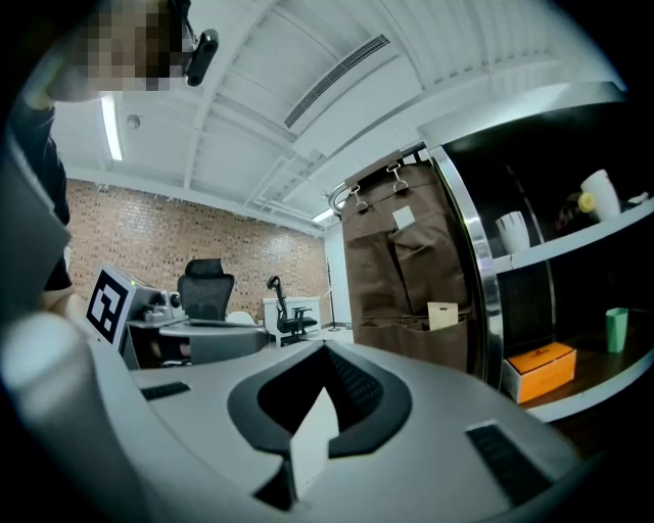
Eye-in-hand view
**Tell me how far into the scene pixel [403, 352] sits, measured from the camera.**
Roughly 0.27 m

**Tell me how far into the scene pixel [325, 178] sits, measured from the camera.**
Roughly 2.56 m

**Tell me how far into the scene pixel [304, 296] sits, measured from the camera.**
Roughly 3.30 m

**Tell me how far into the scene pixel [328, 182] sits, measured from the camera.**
Roughly 2.68 m

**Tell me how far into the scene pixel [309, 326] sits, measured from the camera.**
Roughly 2.19 m

